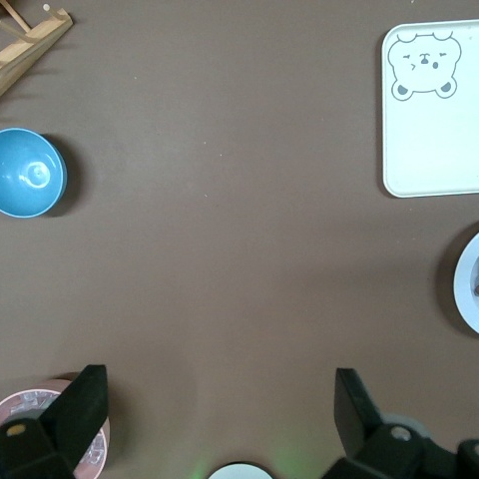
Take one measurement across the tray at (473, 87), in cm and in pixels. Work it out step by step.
Real span ~ 26.8 cm
Edge pixels: (468, 20), (478, 192)
Span in pixels = sqrt((478 - 468)**2 + (192 - 20)**2) = 172 px
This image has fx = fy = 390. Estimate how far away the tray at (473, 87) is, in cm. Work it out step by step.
Depth = focal length * real span / span in pixels = 390 * 26.8 / 172 = 60.8 cm
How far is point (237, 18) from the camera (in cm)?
60.0
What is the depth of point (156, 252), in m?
0.658
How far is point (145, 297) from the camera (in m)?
0.670
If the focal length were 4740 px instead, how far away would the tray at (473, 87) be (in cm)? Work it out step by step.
Depth = focal length * real span / span in pixels = 4740 * 26.8 / 172 = 738.6 cm
